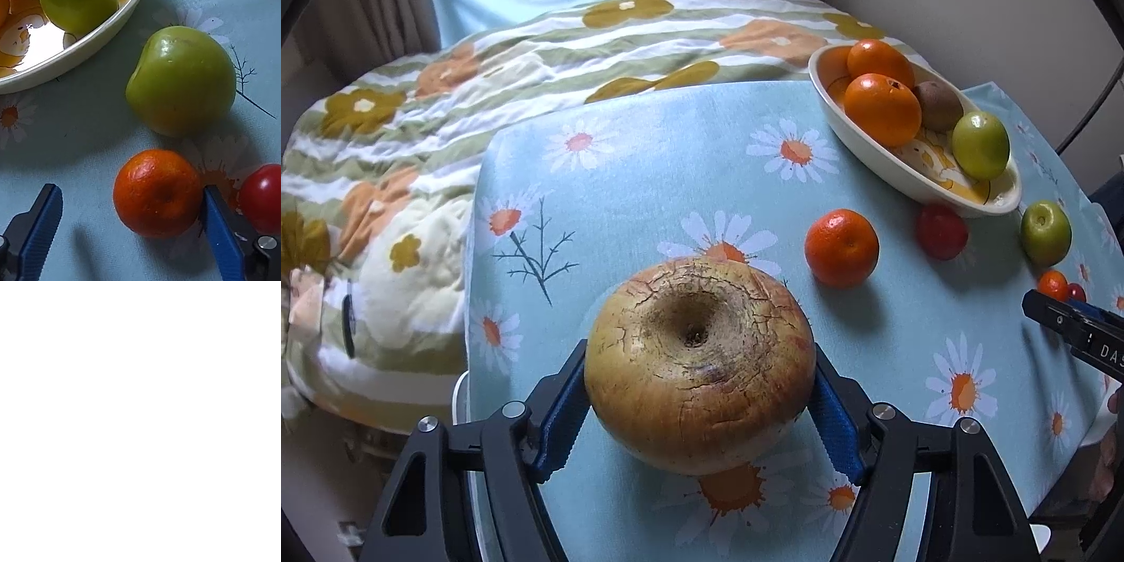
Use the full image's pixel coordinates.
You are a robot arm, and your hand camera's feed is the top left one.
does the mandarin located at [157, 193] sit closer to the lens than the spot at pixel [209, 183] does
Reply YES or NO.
YES
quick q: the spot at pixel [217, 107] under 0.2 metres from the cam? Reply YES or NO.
YES
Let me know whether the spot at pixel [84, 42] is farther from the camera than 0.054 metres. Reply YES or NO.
YES
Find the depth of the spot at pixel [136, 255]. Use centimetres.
12.1
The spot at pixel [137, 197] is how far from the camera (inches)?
4.0
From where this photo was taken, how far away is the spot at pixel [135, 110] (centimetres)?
12.2
